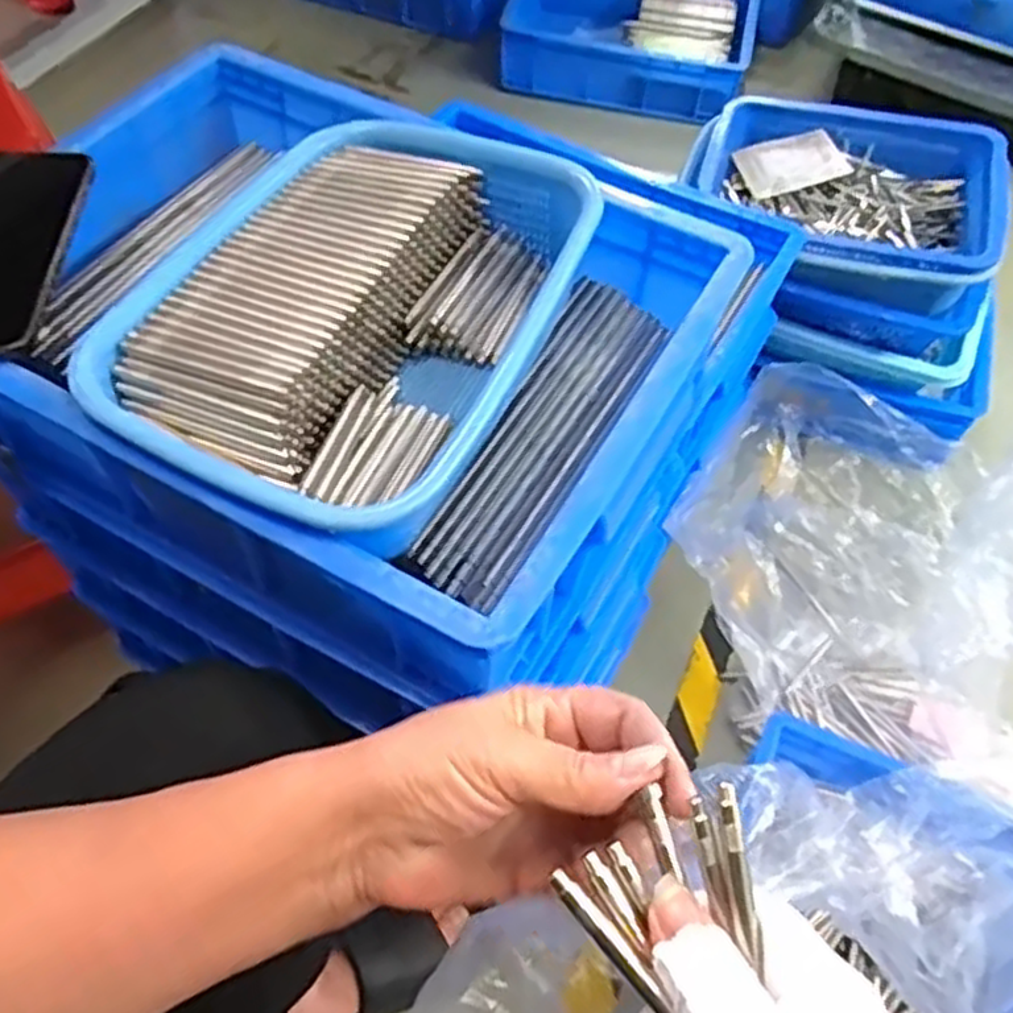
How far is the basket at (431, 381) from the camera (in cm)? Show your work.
Edge pixels: (438, 127), (227, 493)
Actual size ~ 24.2 cm
Apparent size = sqrt((438 - 227)**2 + (493 - 127)**2) = 422 px
Focal length ~ 890 px
Distance = focal length * actual size / apparent size = 890 * 24.2 / 422 = 51.0 cm
